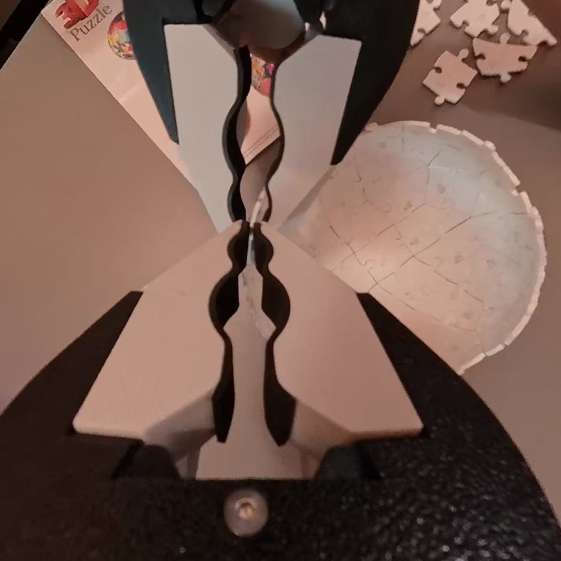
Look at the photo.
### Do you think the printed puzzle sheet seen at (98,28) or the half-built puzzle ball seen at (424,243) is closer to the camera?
The half-built puzzle ball.

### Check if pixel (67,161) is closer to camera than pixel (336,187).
No.

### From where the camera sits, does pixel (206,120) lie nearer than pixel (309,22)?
No.

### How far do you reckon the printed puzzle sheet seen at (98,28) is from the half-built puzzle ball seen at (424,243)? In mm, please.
Around 289 mm.

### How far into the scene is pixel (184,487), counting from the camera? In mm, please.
Around 53 mm.

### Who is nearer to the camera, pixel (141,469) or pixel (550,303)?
Pixel (141,469).

